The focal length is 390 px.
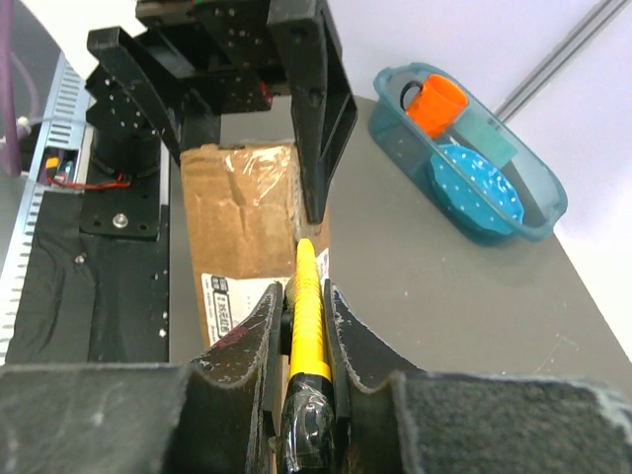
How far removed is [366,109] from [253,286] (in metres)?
0.572

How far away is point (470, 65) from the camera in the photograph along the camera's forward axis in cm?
77.7

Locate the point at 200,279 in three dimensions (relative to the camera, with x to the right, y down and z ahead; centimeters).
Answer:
(-7.1, 2.4, 23.8)

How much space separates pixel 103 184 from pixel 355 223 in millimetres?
305

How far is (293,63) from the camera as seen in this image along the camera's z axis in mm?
178

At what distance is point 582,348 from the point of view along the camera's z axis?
590 millimetres

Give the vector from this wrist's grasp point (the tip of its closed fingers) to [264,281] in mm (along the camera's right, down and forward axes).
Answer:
(-26, 4, 74)

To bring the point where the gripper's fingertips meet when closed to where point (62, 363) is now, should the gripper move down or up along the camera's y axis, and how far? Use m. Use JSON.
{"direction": "down", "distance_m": 0.075}

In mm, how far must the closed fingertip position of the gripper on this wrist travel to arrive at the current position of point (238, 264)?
83

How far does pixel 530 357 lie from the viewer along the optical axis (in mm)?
530

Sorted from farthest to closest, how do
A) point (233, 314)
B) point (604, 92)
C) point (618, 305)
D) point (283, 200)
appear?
point (604, 92), point (618, 305), point (233, 314), point (283, 200)

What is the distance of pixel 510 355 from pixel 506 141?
405mm

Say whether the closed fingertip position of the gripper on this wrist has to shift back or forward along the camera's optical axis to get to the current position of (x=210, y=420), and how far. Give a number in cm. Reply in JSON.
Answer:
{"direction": "back", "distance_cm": 10.7}

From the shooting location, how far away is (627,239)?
669 mm

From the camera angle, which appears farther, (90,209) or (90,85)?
(90,209)

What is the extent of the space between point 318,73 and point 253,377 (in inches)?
6.07

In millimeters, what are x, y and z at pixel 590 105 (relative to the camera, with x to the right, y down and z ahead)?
(531, -262, 741)

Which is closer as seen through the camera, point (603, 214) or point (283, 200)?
point (283, 200)

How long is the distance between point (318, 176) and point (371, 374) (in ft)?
0.543

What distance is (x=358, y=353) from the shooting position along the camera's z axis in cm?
8.4

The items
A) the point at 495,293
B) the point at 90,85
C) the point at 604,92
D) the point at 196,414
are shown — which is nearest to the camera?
the point at 196,414

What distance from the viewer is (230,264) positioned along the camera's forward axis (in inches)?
8.79

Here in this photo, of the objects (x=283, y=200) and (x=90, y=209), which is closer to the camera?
(x=283, y=200)

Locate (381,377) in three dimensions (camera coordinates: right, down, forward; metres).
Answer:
(0.012, 0.025, 0.069)

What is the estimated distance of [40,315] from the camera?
1.003ft

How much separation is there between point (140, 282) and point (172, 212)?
0.091m

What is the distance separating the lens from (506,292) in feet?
1.921
